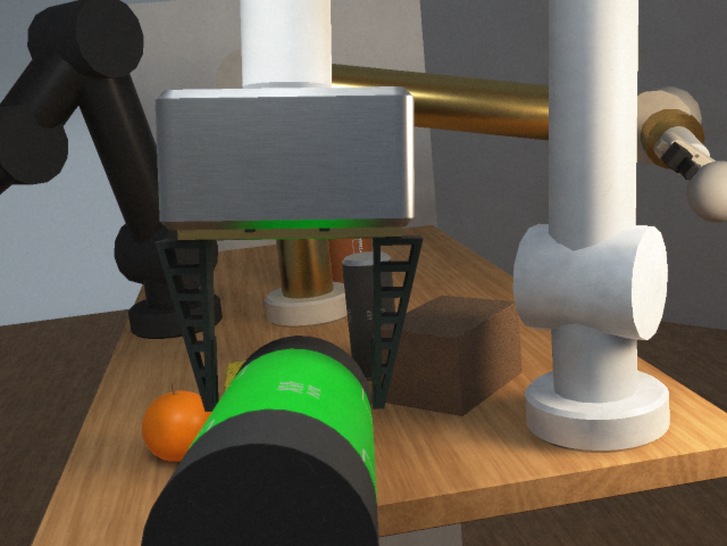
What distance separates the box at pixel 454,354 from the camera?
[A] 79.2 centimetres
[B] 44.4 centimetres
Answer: A
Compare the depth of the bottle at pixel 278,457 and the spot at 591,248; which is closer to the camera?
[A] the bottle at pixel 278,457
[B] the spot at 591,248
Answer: A
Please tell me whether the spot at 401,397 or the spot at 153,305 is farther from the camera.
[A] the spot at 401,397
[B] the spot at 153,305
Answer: B
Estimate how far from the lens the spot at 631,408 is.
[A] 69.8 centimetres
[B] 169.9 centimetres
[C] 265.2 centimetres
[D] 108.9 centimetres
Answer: A
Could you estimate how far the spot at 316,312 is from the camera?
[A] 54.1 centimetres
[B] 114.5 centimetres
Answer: B
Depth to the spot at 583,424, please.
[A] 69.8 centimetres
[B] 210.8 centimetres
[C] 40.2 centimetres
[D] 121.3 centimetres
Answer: A
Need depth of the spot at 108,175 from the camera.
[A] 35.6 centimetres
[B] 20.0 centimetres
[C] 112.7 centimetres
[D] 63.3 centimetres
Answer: C
